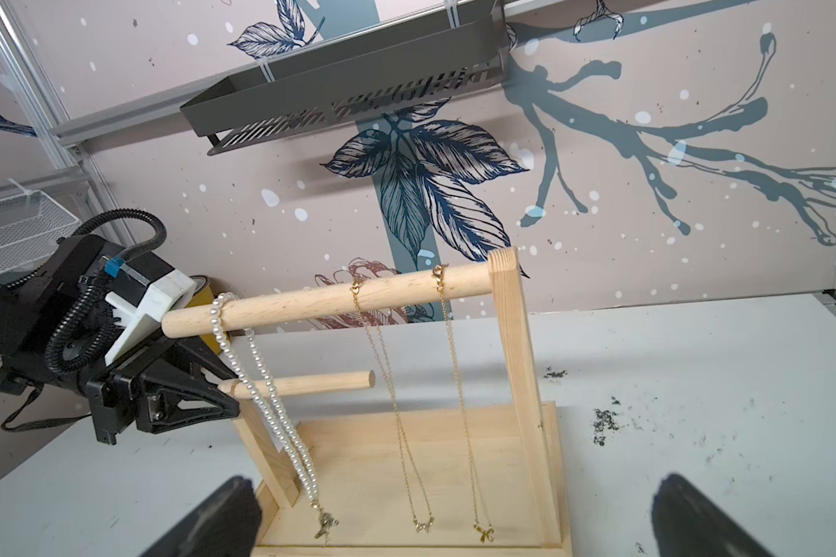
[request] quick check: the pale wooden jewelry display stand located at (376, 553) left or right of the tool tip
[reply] Left
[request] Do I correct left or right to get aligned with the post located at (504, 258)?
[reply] Right
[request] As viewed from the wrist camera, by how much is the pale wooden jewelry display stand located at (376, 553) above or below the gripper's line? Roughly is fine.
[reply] Down 26 centimeters
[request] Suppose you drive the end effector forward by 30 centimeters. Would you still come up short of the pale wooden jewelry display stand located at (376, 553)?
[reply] No
